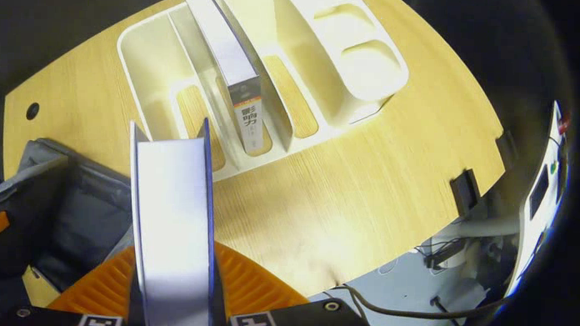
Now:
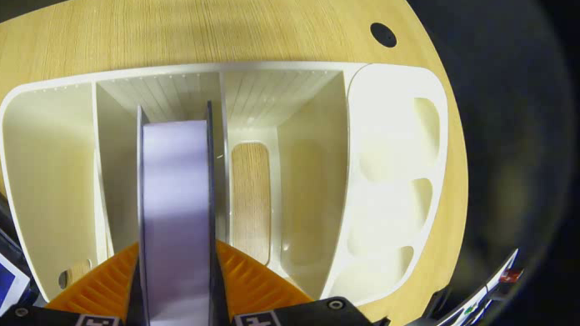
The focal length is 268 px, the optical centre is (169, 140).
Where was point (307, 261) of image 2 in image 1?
[325, 81]
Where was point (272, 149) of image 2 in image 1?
[279, 56]
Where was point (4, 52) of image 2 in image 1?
[77, 70]
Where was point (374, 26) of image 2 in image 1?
out of view
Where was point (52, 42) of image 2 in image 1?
[114, 52]
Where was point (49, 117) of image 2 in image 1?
[141, 55]
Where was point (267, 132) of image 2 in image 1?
[271, 48]
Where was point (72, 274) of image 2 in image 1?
hidden
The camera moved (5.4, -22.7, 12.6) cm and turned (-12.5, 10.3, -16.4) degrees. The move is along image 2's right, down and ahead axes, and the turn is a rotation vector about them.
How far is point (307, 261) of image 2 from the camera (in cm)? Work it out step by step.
In image 1: (325, 81)
Lens distortion: too large to triangulate
Depth by eye: about 19.8 cm
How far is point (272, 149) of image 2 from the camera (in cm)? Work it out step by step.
In image 1: (279, 56)
Lens distortion: too large to triangulate
Depth by eye: about 30.6 cm
